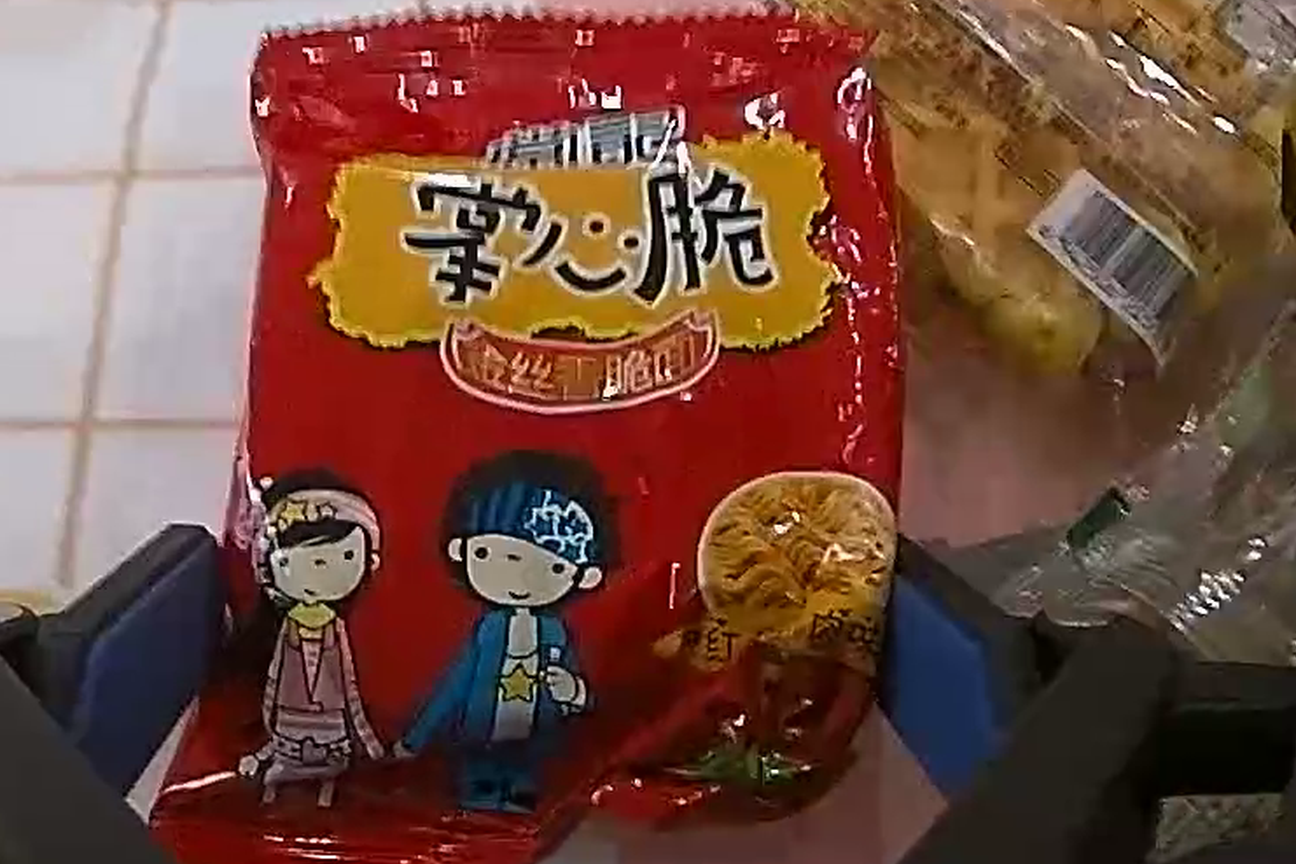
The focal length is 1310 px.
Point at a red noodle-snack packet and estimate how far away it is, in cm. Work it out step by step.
Pixel: (555, 534)
Edges: (248, 419), (893, 505)
Apparent size = sqrt((893 - 248)^2 + (505 - 419)^2) = 651 px
True size ≈ 6.5 cm
Distance from the camera = focal length * true size / apparent size = 1310 * 6.5 / 651 = 13.1 cm
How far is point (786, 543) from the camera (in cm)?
12.4
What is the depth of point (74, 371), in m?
0.203
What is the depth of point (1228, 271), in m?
0.170
